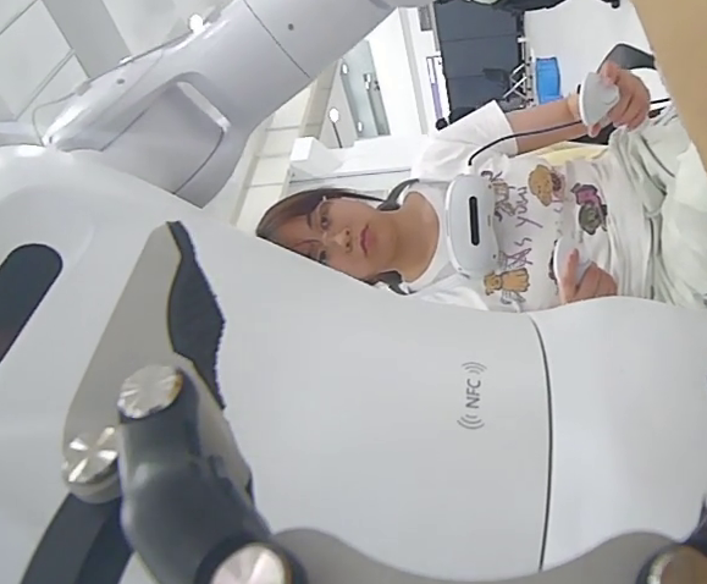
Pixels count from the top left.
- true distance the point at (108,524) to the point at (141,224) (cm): 28.3
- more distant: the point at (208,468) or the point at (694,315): point at (694,315)
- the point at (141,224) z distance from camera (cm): 35.2
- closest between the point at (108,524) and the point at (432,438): point at (108,524)
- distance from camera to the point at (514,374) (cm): 31.8
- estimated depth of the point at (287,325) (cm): 34.4
